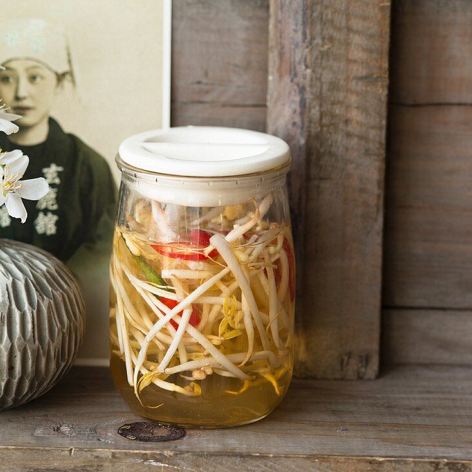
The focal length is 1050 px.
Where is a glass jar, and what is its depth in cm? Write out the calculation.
Pixel: (201, 275)
Endpoints: (201, 427), (203, 129)
Span in the image = √((203 - 201)² + (427 - 129)²) = 298 px
Real span ≈ 12.8 cm
Distance = focal length × real span / span in the image = 1050 × 12.8 / 298 = 45.1 cm
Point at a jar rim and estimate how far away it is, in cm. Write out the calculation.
Pixel: (203, 179)
Endpoints: (118, 168), (285, 174)
Span in the image = √((285 - 118)² + (174 - 168)²) = 167 px
Real span ≈ 7.0 cm
Distance = focal length × real span / span in the image = 1050 × 7.0 / 167 = 44.0 cm
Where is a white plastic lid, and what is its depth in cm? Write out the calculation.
Pixel: (204, 152)
Endpoints: (118, 152), (289, 152)
Span in the image = 289 - 118 = 171 px
Real span ≈ 7.4 cm
Distance = focal length × real span / span in the image = 1050 × 7.4 / 171 = 45.4 cm
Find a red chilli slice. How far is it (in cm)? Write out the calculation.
Pixel: (188, 247)
Endpoints: (152, 248), (216, 249)
Span in the image = √((216 - 152)² + (249 - 248)²) = 64 px
Real span ≈ 2.6 cm
Distance = focal length × real span / span in the image = 1050 × 2.6 / 64 = 42.7 cm
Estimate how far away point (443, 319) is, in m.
0.53
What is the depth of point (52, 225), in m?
0.52
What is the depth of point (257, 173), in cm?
43.4
